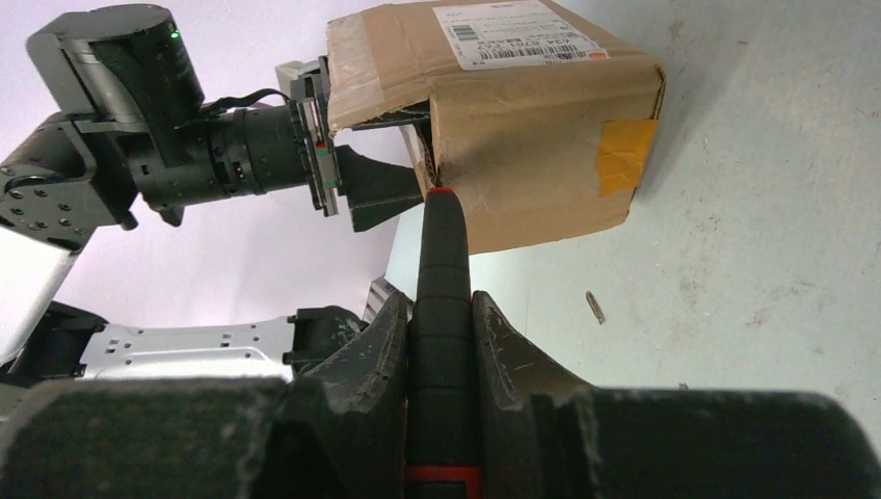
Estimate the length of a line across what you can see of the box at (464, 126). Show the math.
True size ≈ 15.8 cm
Endpoints: (330, 126), (655, 126)
Apparent size = 655 - 330 = 325 px
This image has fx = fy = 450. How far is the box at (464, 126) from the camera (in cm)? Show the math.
Distance = focal length * true size / apparent size = 450 * 15.8 / 325 = 21.9 cm
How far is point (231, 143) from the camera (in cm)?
28.4
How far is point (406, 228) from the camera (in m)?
0.70
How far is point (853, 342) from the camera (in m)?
0.17
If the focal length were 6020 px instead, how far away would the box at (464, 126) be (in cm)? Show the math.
Distance = focal length * true size / apparent size = 6020 * 15.8 / 325 = 292.7 cm
